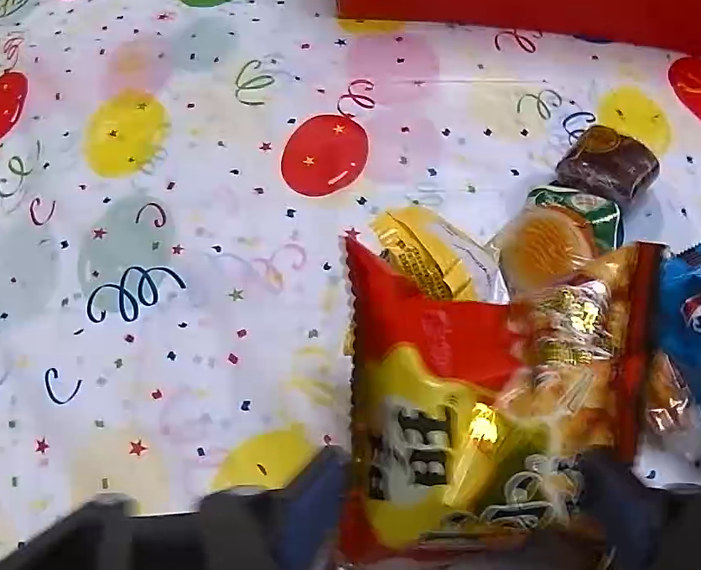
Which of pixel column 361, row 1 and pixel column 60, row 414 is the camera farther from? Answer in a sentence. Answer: The more distant is pixel column 361, row 1.
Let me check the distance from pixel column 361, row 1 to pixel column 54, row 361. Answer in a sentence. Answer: The distance is about 21.9 centimeters.
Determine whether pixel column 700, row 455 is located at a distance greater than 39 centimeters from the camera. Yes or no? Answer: No.
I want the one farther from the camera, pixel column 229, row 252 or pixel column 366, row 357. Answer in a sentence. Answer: The more distant is pixel column 229, row 252.
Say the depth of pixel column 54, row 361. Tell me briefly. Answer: Around 22.7 centimeters.
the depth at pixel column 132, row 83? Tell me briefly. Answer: 29.3 centimeters from the camera.
